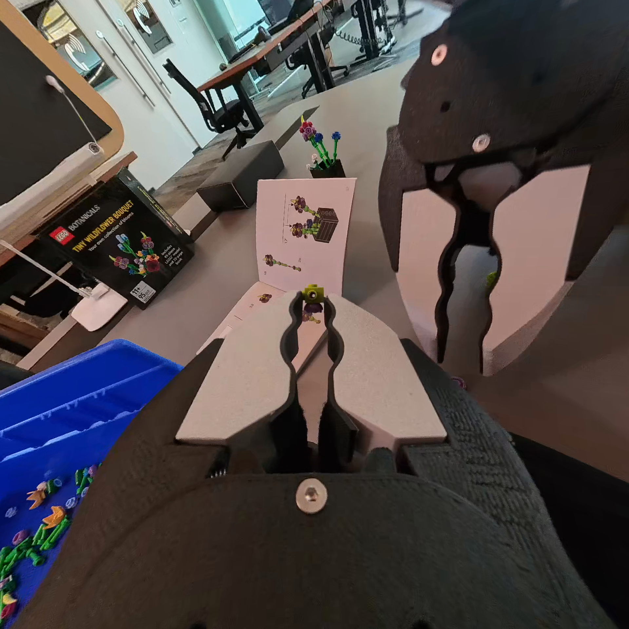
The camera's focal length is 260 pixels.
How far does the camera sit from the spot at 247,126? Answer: 3069 mm
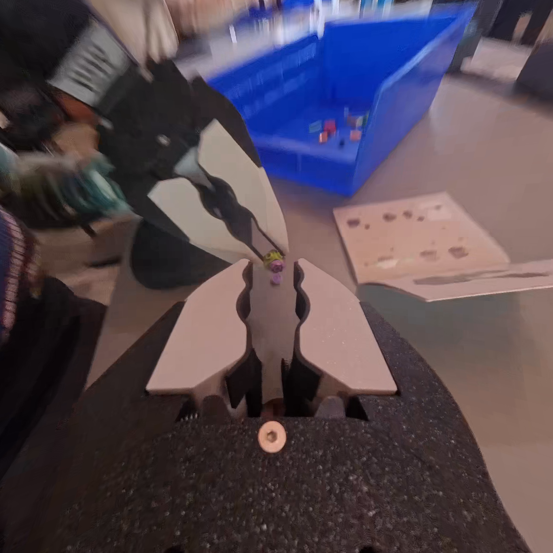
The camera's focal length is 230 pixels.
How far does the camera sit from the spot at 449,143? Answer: 304 mm
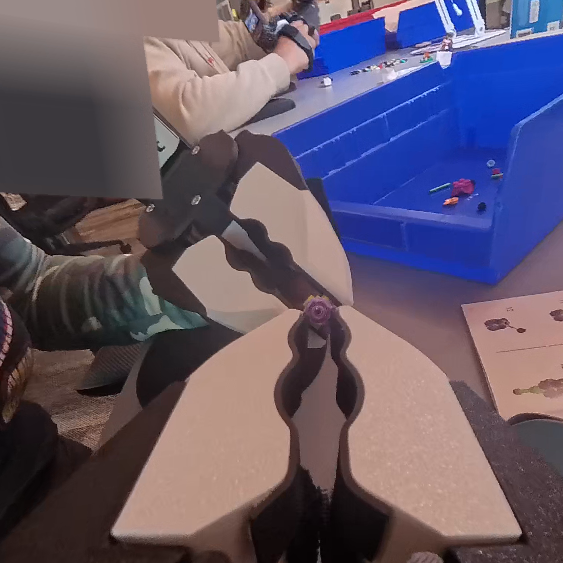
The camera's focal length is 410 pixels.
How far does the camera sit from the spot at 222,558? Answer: 56 mm
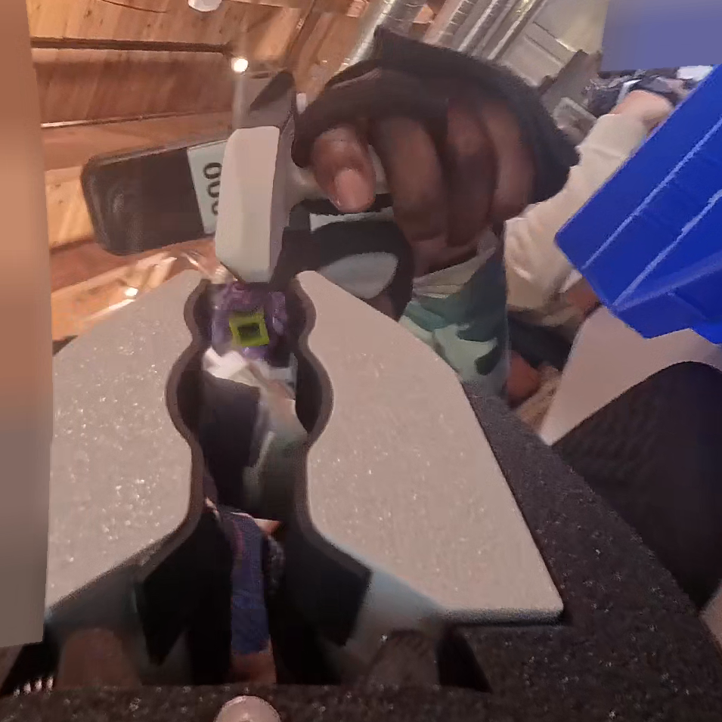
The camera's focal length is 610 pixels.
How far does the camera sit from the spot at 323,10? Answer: 4575 mm
